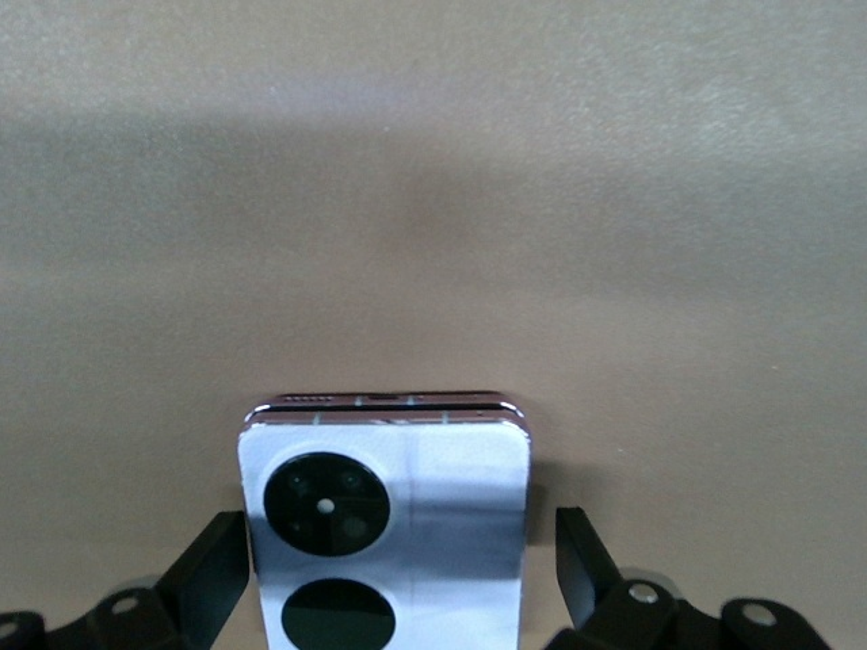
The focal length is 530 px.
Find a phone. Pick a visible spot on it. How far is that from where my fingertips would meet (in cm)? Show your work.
Where the fingertips would meet: at (402, 517), depth ~ 16.4 cm
Phone: at (382, 530), depth ~ 13.0 cm
Forward = object depth - fingertip depth = 13.0 - 16.4 = -3.4 cm
Right of the fingertips ~ -0.3 cm
Down from the fingertips ~ -0.9 cm
Distance = sqrt(forward**2 + right**2 + down**2) = sqrt((-3.4)**2 + (-0.3)**2 + (-0.9)**2) = 3.5 cm
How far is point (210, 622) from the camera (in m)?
0.125
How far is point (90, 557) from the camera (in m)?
0.155
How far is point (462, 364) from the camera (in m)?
0.136
